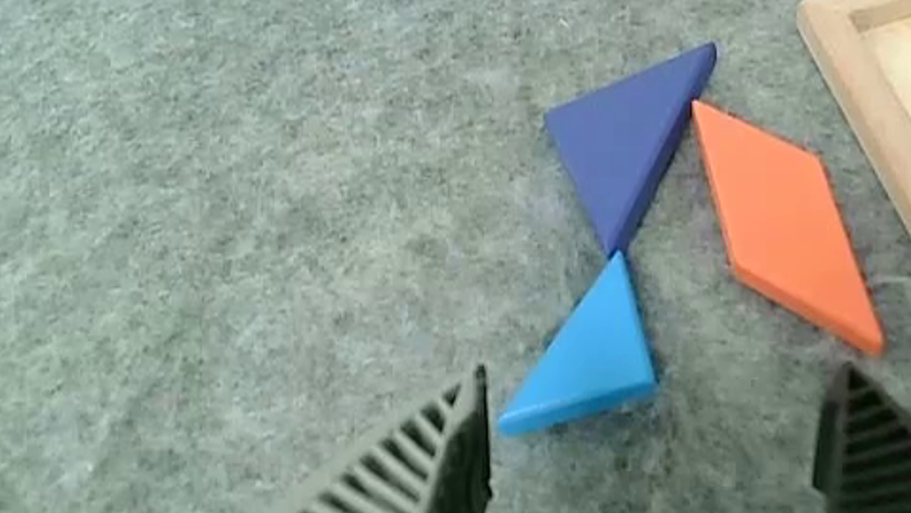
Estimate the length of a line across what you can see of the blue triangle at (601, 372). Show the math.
Physical span ≈ 2.3 cm
Endpoints: (554, 338), (638, 400)
Span in the image = √((638 - 554)² + (400 - 338)²) = 104 px
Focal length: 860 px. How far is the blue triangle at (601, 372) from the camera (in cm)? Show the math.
Distance = focal length × physical span / span in the image = 860 × 2.3 / 104 = 19.0 cm
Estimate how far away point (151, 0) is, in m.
0.278
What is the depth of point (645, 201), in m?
0.204
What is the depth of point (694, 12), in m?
0.235
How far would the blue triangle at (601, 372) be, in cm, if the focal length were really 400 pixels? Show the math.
Distance = focal length × physical span / span in the image = 400 × 2.3 / 104 = 8.8 cm
